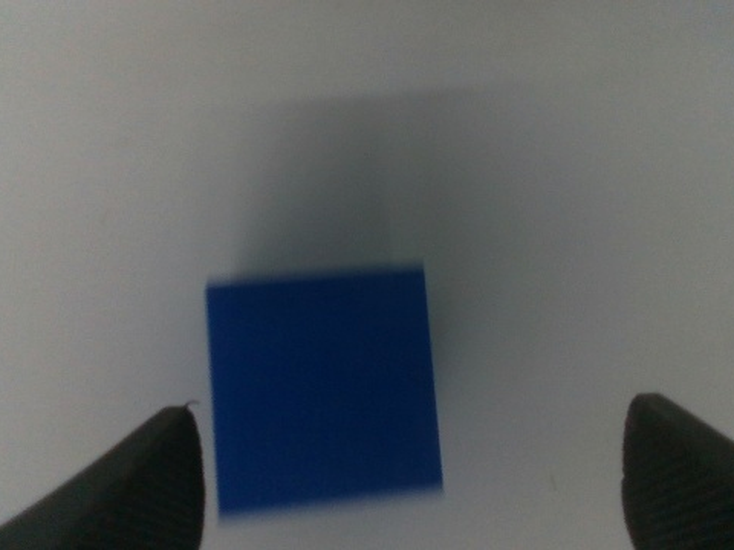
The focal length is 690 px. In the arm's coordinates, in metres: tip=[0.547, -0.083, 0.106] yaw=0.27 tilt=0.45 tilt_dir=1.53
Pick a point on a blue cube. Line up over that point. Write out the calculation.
Blue cube: at (324, 382)
Spot straight below the gripper: (386, 410)
Offset right in the picture: about -0.014 m
Offset up in the picture: about 0.008 m
Picture right, in the arm's axes = (cos(yaw), sin(yaw)) = (cos(0.27), sin(0.27)) = (0.964, 0.267)
Picture up, in the arm's axes = (-sin(yaw), cos(yaw)) = (-0.267, 0.964)
Move = offset right * picture right + offset up * picture up = -0.014 * (0.964, 0.267) + 0.008 * (-0.267, 0.964) = (-0.016, 0.004) m
New position = tip + move = (0.547, -0.083) + (-0.016, 0.004) = (0.531, -0.079) m
Distance to move = sqrt((-0.016)^2 + 0.004^2) = 0.016 m
Already lined up (within 0.02 m)? 0.016 < 0.02, so yes
